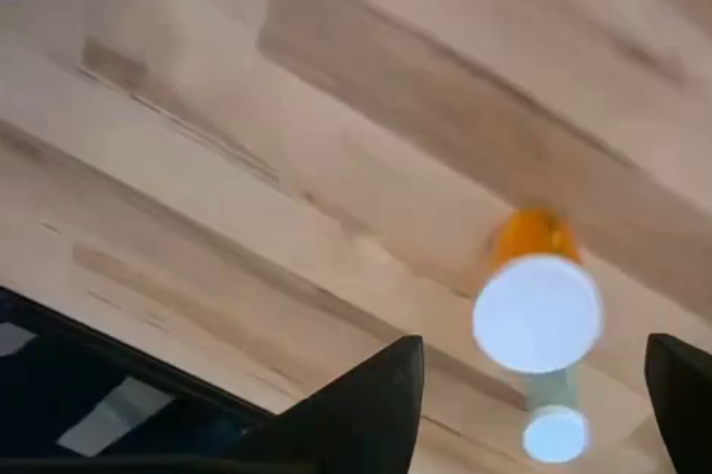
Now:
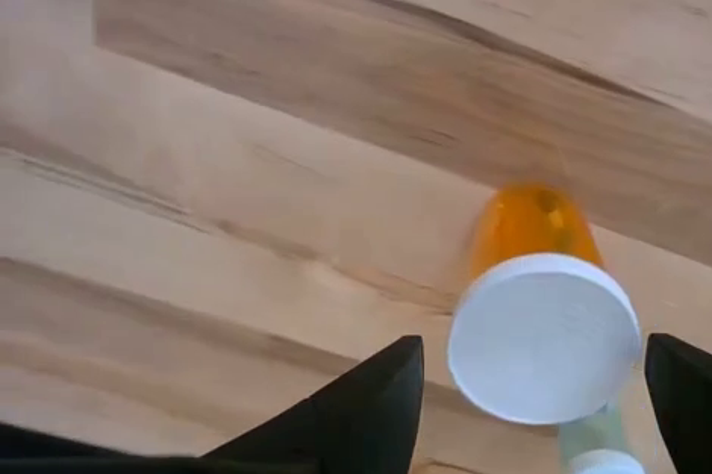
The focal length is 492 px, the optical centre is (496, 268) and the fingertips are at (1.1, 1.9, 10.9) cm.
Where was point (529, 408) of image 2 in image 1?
[519, 355]
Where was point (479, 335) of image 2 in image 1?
[499, 304]
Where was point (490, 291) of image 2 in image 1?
[511, 275]
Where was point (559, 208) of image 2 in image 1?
[560, 230]
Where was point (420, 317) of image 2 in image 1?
[437, 292]
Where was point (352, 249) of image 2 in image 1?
[400, 230]
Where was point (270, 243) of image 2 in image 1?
[340, 216]
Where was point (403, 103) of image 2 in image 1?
[465, 136]
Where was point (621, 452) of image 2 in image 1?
[572, 408]
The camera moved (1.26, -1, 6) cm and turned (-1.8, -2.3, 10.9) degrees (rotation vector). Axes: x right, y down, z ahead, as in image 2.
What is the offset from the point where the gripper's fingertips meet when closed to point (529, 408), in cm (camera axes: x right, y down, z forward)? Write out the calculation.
Same point in image 1: (519, 355)
Lens distortion: small
Corrected for the turn = (519, 355) rotated by (1.8, 2.3, -10.9) degrees = (553, 332)
Parallax in y = 332 - 408 = -76 px
Pixels from centre = 332 - 268 = 64 px
Depth = (focal length · move down - pixels from centre · move ahead) / parallax = (492 · (-1) - 64 · 6) / (-76) = (-492 - 384) / (-76) = -876 / (-76) = 11.5 cm
Right of the camera = (x - centre x) · depth / focal length = (529 - 496) · 11.5 / 492 = 0.8 cm
Down from the camera = (y - centre y) · depth / focal length = (408 - 268) · 11.5 / 492 = 3.3 cm
From the fingertips = (right, down, depth) - fingertips = (0.8, 3.3, 11.5) - (1.1, 1.9, 10.9) = (-0.3, 1.4, 0.6) cm
Would the fingertips close on that exact spot? maybe
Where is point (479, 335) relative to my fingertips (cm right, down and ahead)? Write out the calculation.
Same point in image 1: (499, 304)
Lens distortion: small
Corrected for the turn = (499, 304) rotated by (1.8, 2.3, -10.9) degrees = (524, 286)
Parallax in y = 286 - 335 = -49 px
Pixels from centre = 286 - 268 = 18 px
Depth = (focal length · move down - pixels from centre · move ahead) / parallax = (492 · (-1) - 18 · 6) / (-49) = (-492 - 108) / (-49) = -600 / (-49) = 12.2 cm
Right of the camera = (x - centre x) · depth / focal length = (479 - 496) · 12.2 / 492 = -0.4 cm
Down from the camera = (y - centre y) · depth / focal length = (335 - 268) · 12.2 / 492 = 1.7 cm
From the fingertips = (right, down, depth) - fingertips = (-0.4, 1.7, 12.2) - (1.1, 1.9, 10.9) = (-1.5, -0.2, 1.3) cm
Would the fingertips close on that exact spot? maybe
